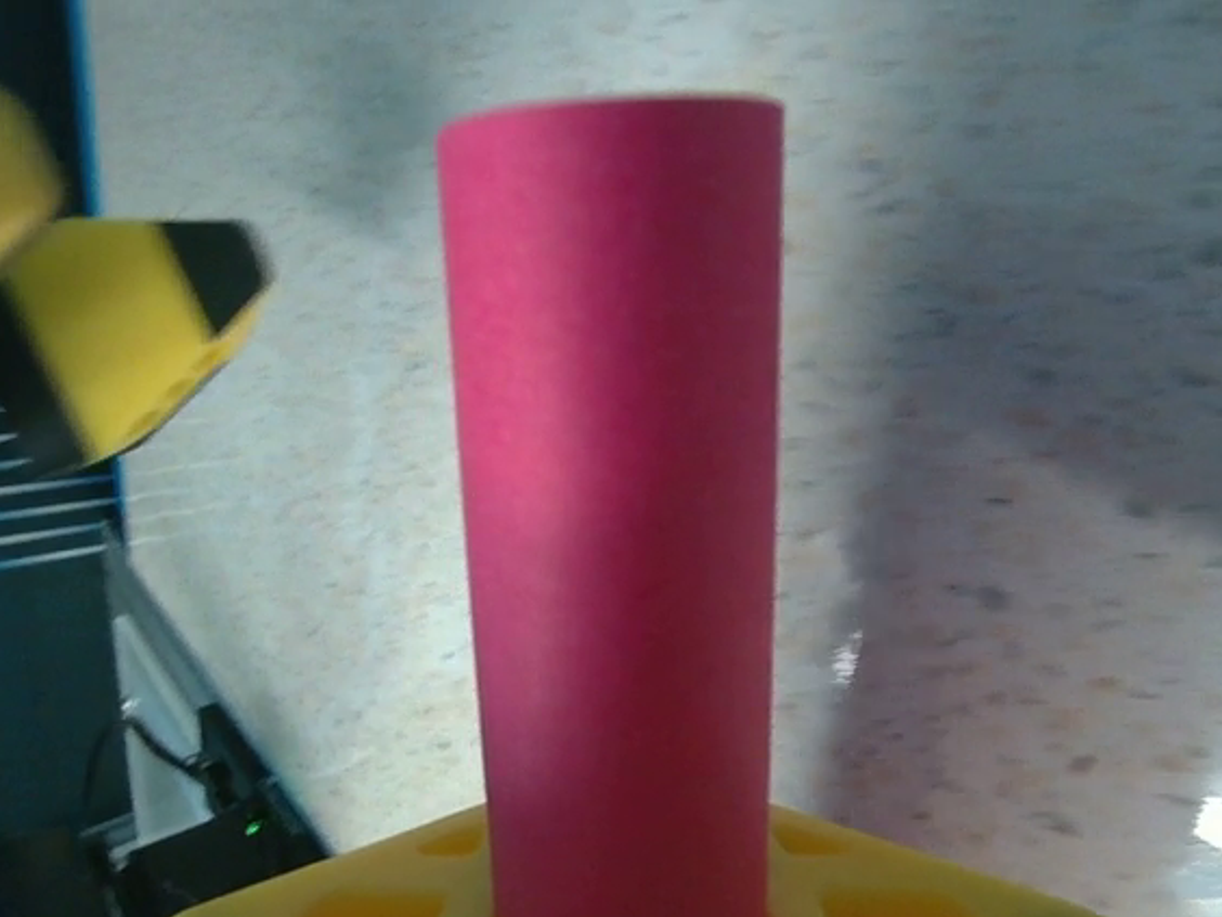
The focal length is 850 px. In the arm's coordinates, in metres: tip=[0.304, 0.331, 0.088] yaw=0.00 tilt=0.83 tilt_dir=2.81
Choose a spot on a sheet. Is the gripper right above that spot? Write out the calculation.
Sheet: pixel (612, 495)
Where the gripper would land: (956, 653)
Error right in the picture ~ 0.025 m, after correcting for the viewing angle (in raw pixels, the point is left of the landing spot)
Error up in the picture ~ 0.045 m
Picture right, in the arm's axes = (cos(yaw), sin(yaw)) = (cos(0.00), sin(0.00)) = (1.000, 0.000)
Picture up, in the arm's axes = (-sin(yaw), cos(yaw)) = (0.000, 1.000)
Move = error right * picture right + error up * picture up = 0.025 * (1.000, 0.000) + 0.045 * (0.000, 1.000) = (0.025, 0.045) m
Target = tip + move = (0.304, 0.331) + (0.025, 0.045) = (0.329, 0.376) m
Length of the move = sqrt(0.025**2 + 0.045**2) = 0.051 m
Lined up (within 0.02 m)? 0.051 >= 0.02, so no
